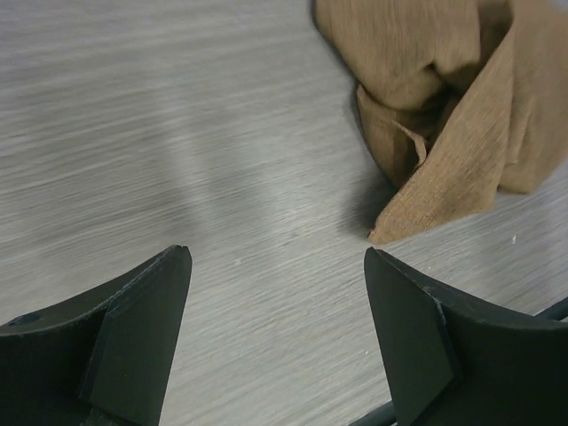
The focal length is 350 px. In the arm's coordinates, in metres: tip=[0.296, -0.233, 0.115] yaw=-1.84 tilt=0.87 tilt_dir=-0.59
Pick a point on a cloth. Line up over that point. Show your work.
Cloth: pixel (462, 92)
Where the gripper would land: (226, 232)
Error right in the picture ~ 0.172 m
Error up in the picture ~ 0.105 m
Picture right, in the arm's axes = (cos(yaw), sin(yaw)) = (cos(-1.84), sin(-1.84)) = (-0.266, -0.964)
Picture up, in the arm's axes = (-sin(yaw), cos(yaw)) = (0.964, -0.266)
Move = error right * picture right + error up * picture up = 0.172 * (-0.266, -0.964) + 0.105 * (0.964, -0.266) = (0.055, -0.194) m
Target = tip + move = (0.296, -0.233) + (0.055, -0.194) = (0.351, -0.427) m
Distance to move = sqrt(0.055**2 + (-0.194)**2) = 0.202 m
Already lined up (within 0.02 m)? 0.202 >= 0.02, so no
